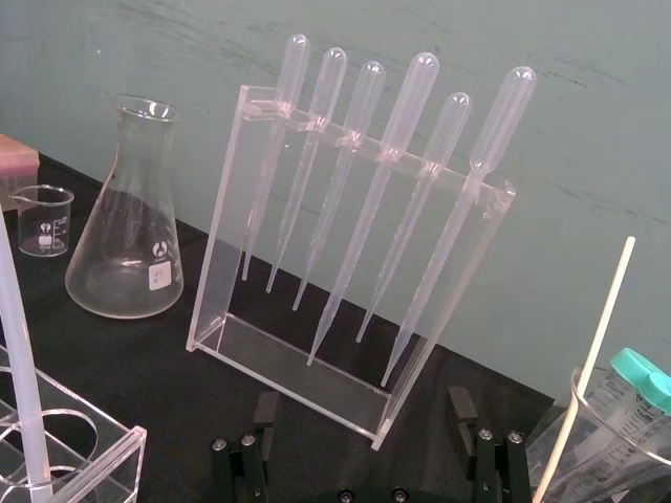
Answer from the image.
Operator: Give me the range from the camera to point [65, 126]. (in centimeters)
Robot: 82.1
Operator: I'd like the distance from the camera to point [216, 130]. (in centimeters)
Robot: 71.0
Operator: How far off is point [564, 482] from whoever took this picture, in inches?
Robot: 9.5
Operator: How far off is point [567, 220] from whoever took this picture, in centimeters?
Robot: 56.8
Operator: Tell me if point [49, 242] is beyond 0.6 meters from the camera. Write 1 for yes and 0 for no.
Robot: 0
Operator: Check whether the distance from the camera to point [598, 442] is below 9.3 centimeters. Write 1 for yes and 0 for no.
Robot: 0
